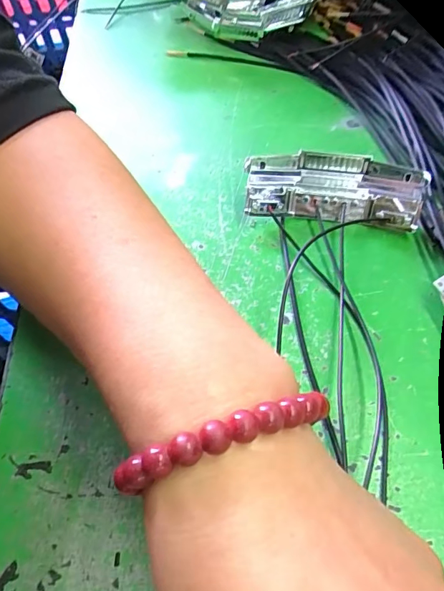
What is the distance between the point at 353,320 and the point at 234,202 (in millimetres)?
103

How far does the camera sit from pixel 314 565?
0.101m

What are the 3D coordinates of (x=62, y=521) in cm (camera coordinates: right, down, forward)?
(-6.5, 9.3, 18.4)

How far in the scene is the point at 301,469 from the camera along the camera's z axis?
116mm

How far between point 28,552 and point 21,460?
0.122 ft

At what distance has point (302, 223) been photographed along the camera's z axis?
0.873 ft

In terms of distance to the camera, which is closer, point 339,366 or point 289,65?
point 339,366

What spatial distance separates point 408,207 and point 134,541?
0.700 feet

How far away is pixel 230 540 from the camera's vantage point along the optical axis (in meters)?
0.102

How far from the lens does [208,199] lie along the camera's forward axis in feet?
0.926

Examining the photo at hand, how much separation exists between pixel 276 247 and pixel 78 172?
12.1 centimetres

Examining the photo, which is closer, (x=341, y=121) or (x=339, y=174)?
(x=339, y=174)

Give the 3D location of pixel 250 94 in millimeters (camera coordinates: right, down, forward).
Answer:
(22, -156, 348)

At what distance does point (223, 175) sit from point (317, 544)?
23.1cm

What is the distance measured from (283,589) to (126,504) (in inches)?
4.10

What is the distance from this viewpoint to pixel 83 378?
0.219 m

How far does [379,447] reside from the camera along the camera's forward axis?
19.1 centimetres

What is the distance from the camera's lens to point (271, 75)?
362mm

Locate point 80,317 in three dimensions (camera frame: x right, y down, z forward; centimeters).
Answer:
(-4.5, 0.7, 14.2)

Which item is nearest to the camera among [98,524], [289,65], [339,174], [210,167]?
[98,524]

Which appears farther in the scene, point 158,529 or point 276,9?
point 276,9

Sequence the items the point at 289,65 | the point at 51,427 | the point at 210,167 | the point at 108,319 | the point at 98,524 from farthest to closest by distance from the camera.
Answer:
the point at 289,65 > the point at 210,167 > the point at 51,427 > the point at 98,524 > the point at 108,319

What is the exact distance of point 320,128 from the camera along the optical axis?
12.31 inches
